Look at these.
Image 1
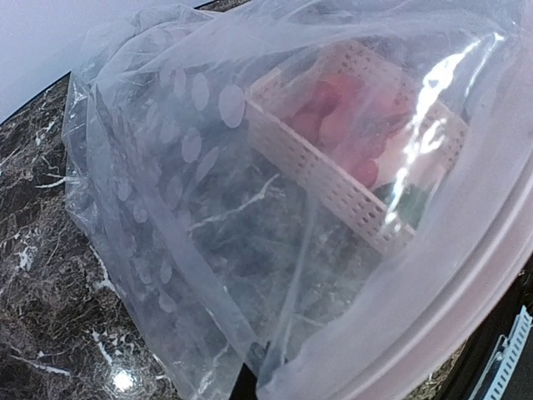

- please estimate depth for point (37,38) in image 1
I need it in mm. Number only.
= 301
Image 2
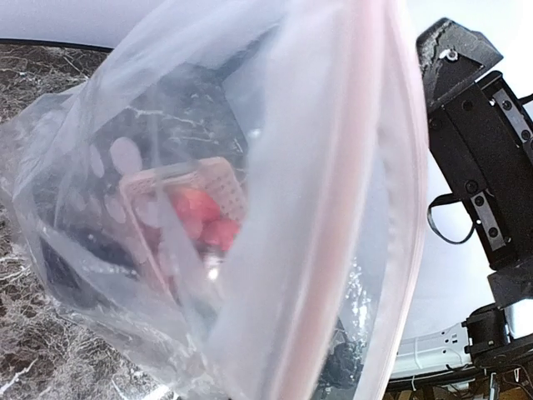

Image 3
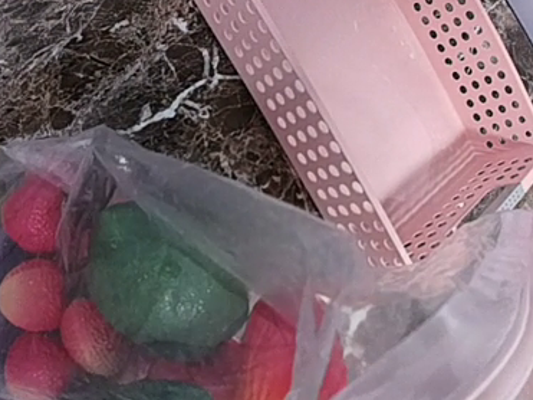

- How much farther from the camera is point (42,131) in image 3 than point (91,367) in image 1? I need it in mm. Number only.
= 77
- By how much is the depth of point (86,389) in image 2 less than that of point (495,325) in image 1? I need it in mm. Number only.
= 39
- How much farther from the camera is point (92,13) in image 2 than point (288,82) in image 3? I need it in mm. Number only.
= 59
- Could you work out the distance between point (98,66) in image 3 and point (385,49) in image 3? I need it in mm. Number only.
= 251
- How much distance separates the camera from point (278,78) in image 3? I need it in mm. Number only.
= 316
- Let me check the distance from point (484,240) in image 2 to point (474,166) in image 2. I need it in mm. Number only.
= 44
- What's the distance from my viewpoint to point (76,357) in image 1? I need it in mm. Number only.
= 224
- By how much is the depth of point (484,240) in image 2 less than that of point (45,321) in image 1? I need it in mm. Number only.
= 105
